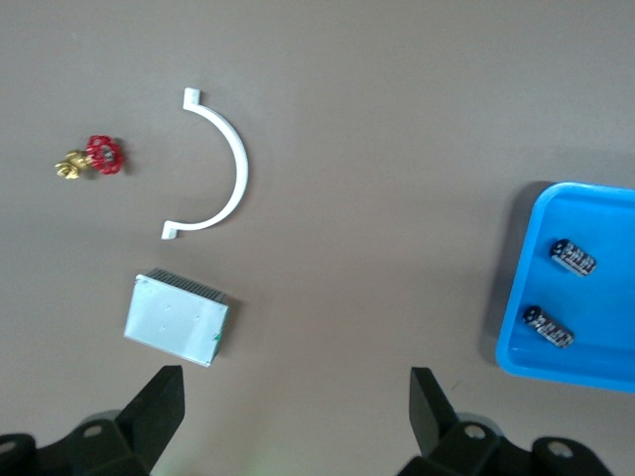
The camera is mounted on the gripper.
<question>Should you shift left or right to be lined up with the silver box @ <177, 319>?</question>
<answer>left</answer>
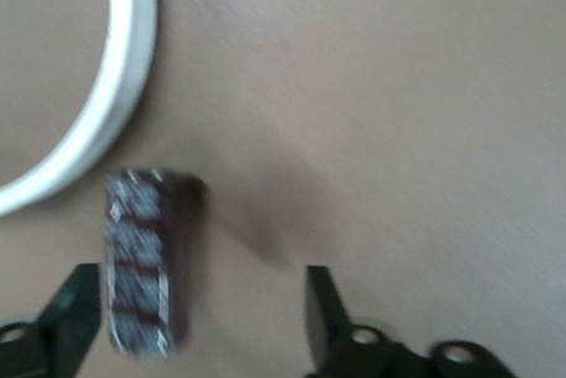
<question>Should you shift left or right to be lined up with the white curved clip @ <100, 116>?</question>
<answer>left</answer>
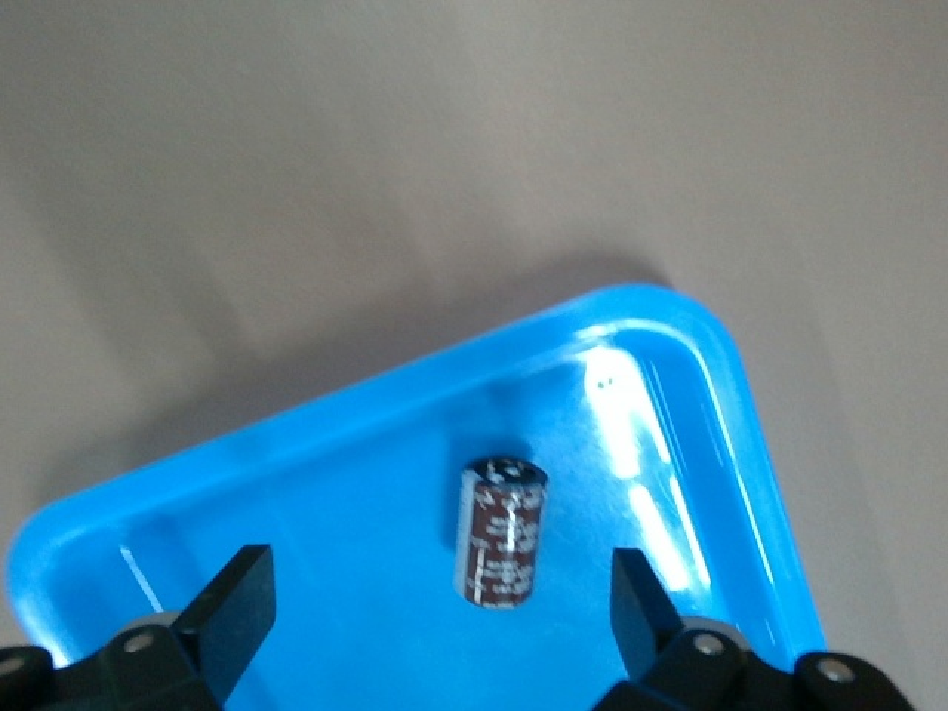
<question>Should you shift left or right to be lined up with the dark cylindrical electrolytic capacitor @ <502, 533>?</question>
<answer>right</answer>
